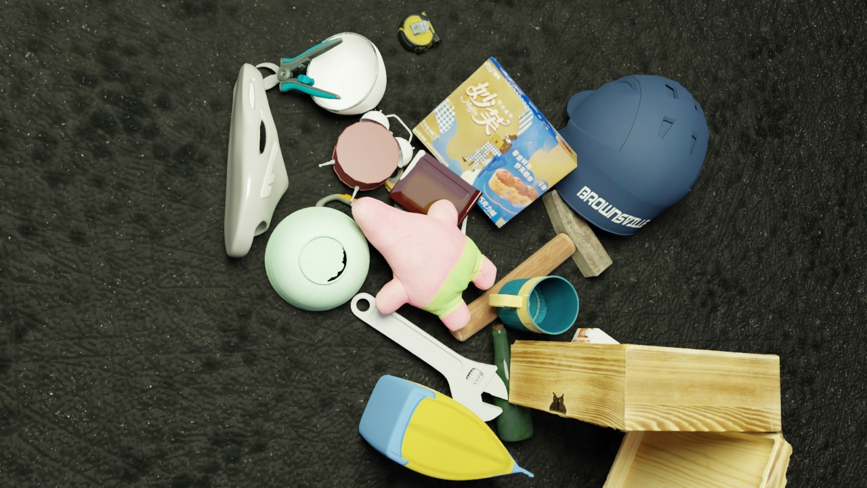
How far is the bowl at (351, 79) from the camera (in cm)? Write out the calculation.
Opposite edges: (346, 32), (346, 115)
True size ≈ 12.1 cm
Apparent size = 115 - 32 = 83 px
Focal length ≈ 620 px
Depth = focal length × true size / apparent size = 620 × 12.1 / 83 = 90.4 cm
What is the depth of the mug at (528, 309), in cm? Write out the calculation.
Opposite edges: (488, 304), (579, 304)
True size ≈ 13.3 cm
Apparent size = 579 - 488 = 91 px
Depth = focal length × true size / apparent size = 620 × 13.3 / 91 = 90.6 cm
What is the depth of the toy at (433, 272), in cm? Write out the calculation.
Opposite edges: (355, 200), (463, 327)
True size ≈ 23.5 cm
Apparent size = √((463 - 355)² + (327 - 200)²) = 167 px
Depth = focal length × true size / apparent size = 620 × 23.5 / 167 = 87.2 cm
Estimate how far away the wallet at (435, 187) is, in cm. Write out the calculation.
Opposite edges: (403, 172), (466, 216)
True size ≈ 11.5 cm
Apparent size = √((466 - 403)² + (216 - 172)²) = 77 px
Depth = focal length × true size / apparent size = 620 × 11.5 / 77 = 92.6 cm
